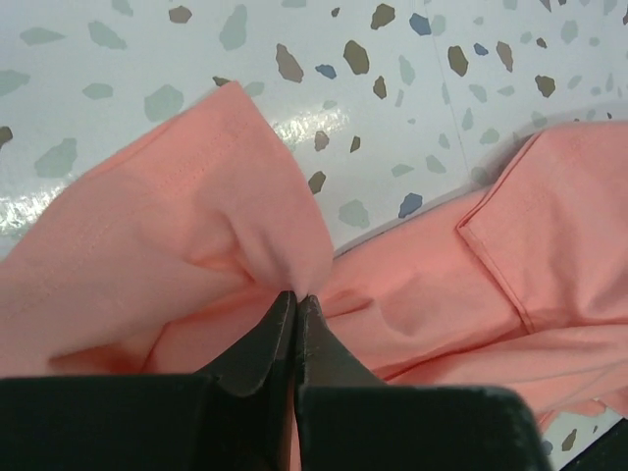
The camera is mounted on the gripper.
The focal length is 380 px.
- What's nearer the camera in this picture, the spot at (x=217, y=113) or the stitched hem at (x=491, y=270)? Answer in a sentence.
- The spot at (x=217, y=113) is in front.
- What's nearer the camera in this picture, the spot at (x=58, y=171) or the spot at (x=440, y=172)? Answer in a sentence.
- The spot at (x=58, y=171) is in front.
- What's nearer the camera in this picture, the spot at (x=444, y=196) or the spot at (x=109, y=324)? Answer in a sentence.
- The spot at (x=109, y=324) is in front.
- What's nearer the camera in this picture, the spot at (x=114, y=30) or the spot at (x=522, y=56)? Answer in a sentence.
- The spot at (x=114, y=30) is in front.
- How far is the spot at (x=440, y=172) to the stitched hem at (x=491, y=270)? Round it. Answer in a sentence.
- I get 0.07 meters.
